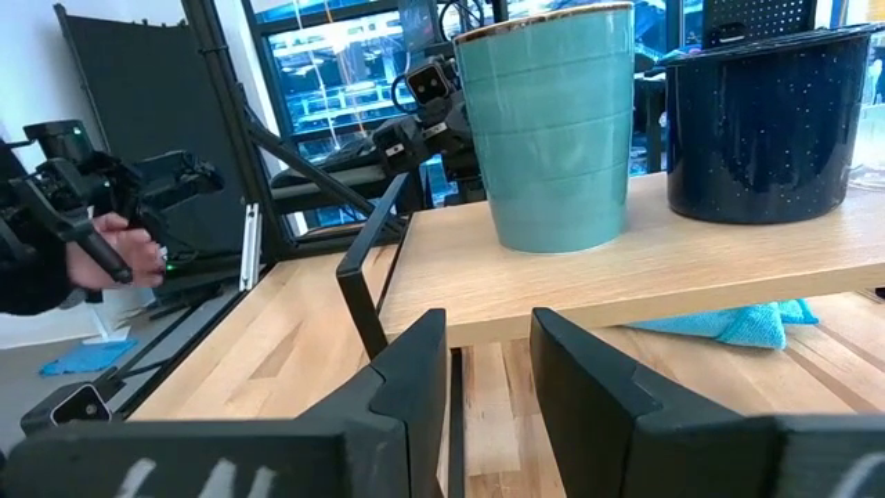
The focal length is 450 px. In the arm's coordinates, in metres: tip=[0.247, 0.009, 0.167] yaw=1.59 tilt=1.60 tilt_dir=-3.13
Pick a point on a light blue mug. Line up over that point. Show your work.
Light blue mug: at (545, 64)
Where the gripper would land: below the image
Offset right in the image ≈ 0.042 m
Offset up in the image ≈ 0.123 m
Image right, in the arm's axes = (cos(yaw), sin(yaw)) = (cos(1.59), sin(1.59)) = (-0.019, 1.000)
Image up, in the arm's axes = (-sin(yaw), cos(yaw)) = (-1.000, -0.019)
Move = offset right × image right + offset up × image up = 0.042 × (-0.019, 1.000) + 0.123 × (-1.000, -0.019) = (-0.124, 0.040) m
Target = tip + move = (0.247, 0.009) + (-0.124, 0.040) = (0.123, 0.049) m
Length of the move = √((-0.124)² + 0.040²) = 0.130 m
Lined up before moving (within 0.02 m)? 0.130 ≥ 0.02, so no
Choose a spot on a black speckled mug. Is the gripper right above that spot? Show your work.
Black speckled mug: at (764, 96)
Where the gripper would land: below the image
Offset right in the image ≈ 0.143 m
Offset up in the image ≈ 0.125 m
Image right, in the arm's axes = (cos(yaw), sin(yaw)) = (cos(1.59), sin(1.59)) = (-0.019, 1.000)
Image up, in the arm's axes = (-sin(yaw), cos(yaw)) = (-1.000, -0.019)
Move = offset right × image right + offset up × image up = 0.143 × (-0.019, 1.000) + 0.125 × (-1.000, -0.019) = (-0.128, 0.141) m
Target = tip + move = (0.247, 0.009) + (-0.128, 0.141) = (0.119, 0.150) m
Length of the move = √((-0.128)² + 0.141²) = 0.190 m
Lined up (within 0.02 m)? 0.190 ≥ 0.02, so no
